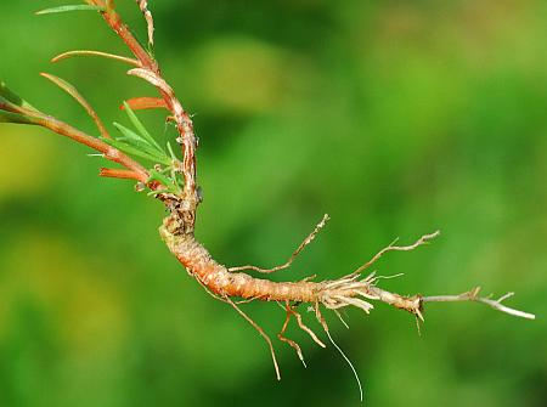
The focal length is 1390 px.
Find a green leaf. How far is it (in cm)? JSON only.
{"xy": [69, 9], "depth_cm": 24.6}
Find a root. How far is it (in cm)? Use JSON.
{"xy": [484, 300], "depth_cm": 26.0}
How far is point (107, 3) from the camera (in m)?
0.247
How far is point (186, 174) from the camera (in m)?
0.255
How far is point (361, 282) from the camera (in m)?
0.280
